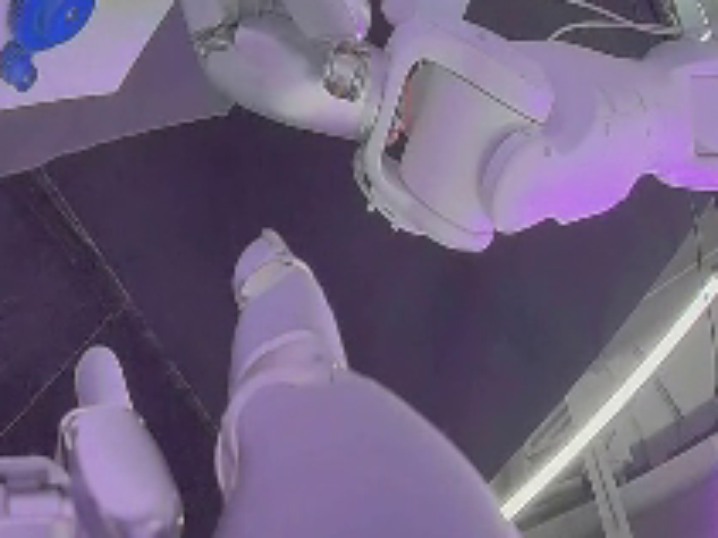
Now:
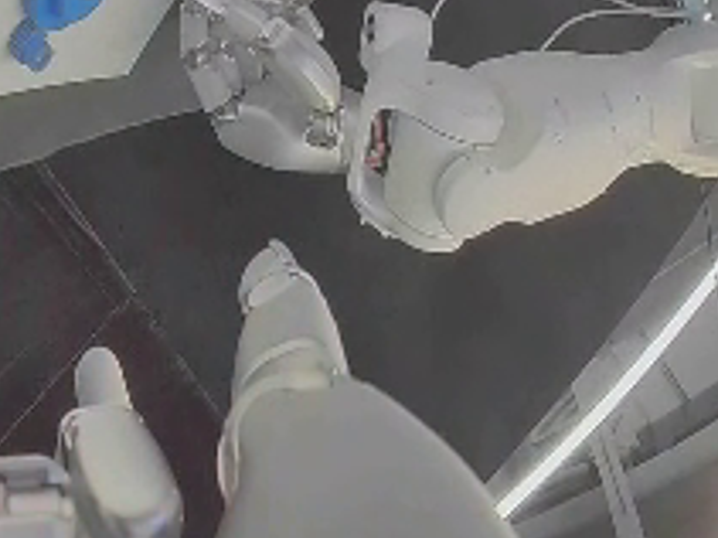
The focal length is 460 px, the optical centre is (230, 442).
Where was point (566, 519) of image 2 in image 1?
[559, 533]
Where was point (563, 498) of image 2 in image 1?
[556, 512]
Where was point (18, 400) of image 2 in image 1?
[16, 398]
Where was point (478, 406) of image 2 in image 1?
[469, 418]
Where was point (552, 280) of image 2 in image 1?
[545, 294]
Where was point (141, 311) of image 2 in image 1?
[136, 317]
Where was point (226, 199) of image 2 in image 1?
[220, 208]
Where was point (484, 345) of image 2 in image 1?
[476, 358]
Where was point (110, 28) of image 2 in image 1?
[97, 48]
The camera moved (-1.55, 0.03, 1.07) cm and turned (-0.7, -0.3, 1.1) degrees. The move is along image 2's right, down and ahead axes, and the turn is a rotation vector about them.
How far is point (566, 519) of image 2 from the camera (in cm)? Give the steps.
Same point in image 1: (559, 533)
Lens distortion: too large to triangulate
Depth ≈ 238.7 cm
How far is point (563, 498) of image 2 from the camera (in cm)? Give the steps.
Same point in image 1: (556, 512)
Lens distortion: too large to triangulate
Depth ≈ 242.4 cm
